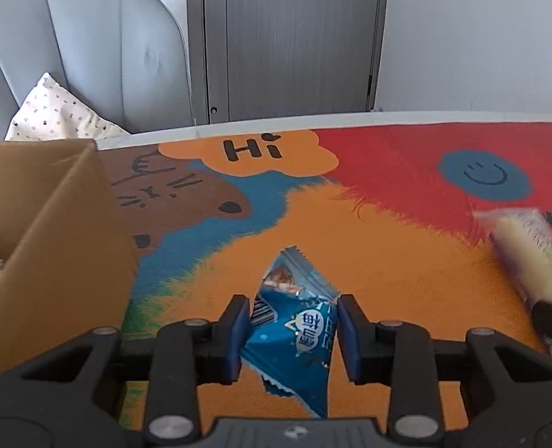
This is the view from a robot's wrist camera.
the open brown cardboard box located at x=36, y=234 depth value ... 13.1 centimetres
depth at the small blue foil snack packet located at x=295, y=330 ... 12.6 centimetres
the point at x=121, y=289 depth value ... 19.5 centimetres
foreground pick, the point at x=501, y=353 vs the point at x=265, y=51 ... The point at x=501, y=353
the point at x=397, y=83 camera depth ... 172.4 centimetres
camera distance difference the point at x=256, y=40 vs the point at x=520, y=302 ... 148.1 centimetres
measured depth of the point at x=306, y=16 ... 168.7 centimetres
